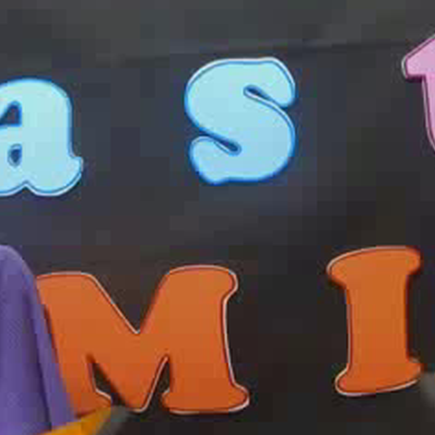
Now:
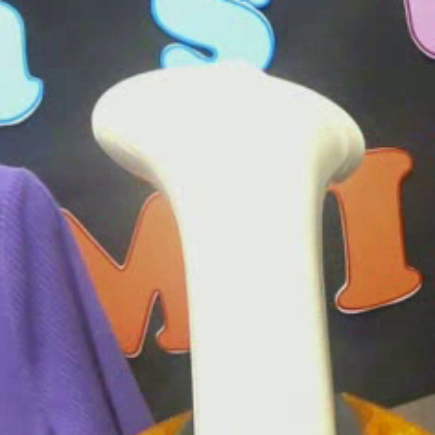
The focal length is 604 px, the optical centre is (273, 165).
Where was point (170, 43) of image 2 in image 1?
[199, 136]
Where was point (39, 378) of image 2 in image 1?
out of view
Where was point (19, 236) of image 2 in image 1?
out of view
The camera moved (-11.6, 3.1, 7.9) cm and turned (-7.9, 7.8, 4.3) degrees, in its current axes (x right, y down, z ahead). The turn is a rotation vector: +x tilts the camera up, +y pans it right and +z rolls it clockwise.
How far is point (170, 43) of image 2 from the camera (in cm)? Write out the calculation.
Match in image 1: (199, 136)
Lens distortion: too large to triangulate
Estimated depth ≈ 94.9 cm
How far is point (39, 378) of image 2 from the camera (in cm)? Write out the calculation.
Match in image 1: out of view, so can't triangulate
Estimated depth ≈ 28.3 cm
